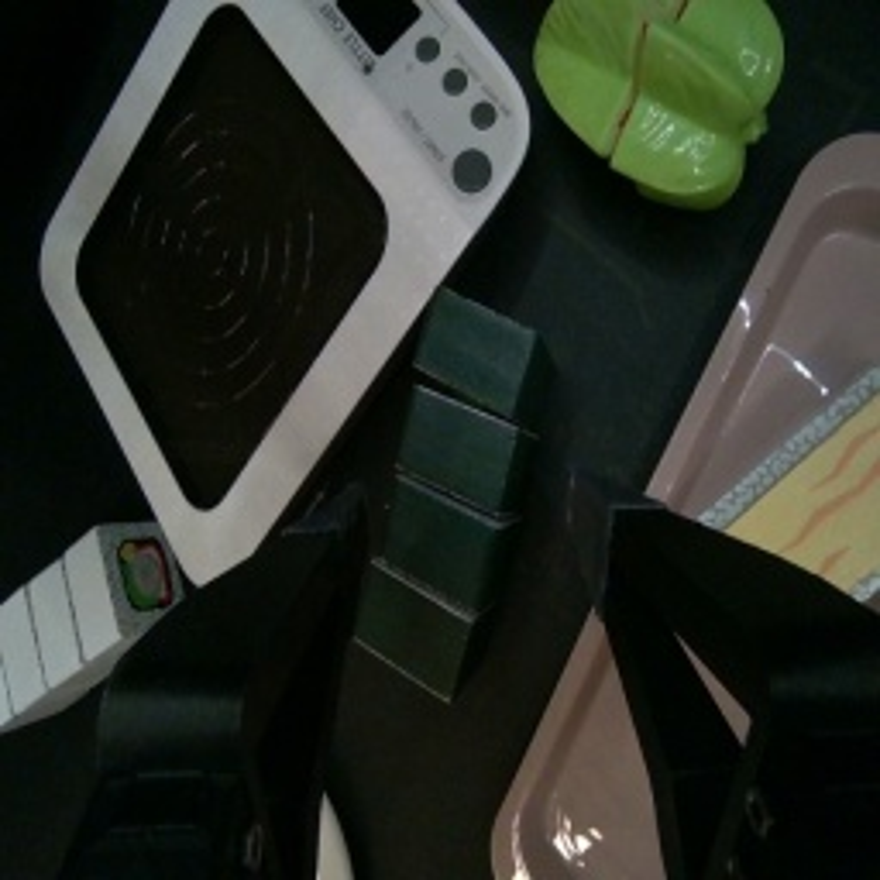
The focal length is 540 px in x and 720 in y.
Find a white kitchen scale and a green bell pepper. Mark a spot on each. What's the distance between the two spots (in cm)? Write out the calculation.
White kitchen scale: at (297, 262), depth: about 19.9 cm
Green bell pepper: at (672, 87), depth: about 15.3 cm
Difference in the image plane: about 12.2 cm
Depth difference = 19.9 - 15.3 = 4.6 cm
Straight-line distance = sqrt(difference in the image plane^2 + depth difference^2) = sqrt(12.2^2 + 4.6^2) = 13.0 cm
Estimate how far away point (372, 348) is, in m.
0.188
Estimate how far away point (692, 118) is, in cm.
15.5
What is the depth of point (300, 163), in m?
0.200
